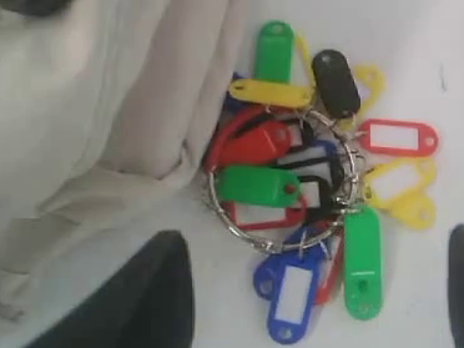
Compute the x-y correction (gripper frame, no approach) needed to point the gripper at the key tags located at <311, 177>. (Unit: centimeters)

Move 0.2 centimeters to the right and 8.5 centimeters down.

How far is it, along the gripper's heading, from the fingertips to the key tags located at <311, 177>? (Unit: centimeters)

Roughly 21.6 centimeters ahead of the tips.

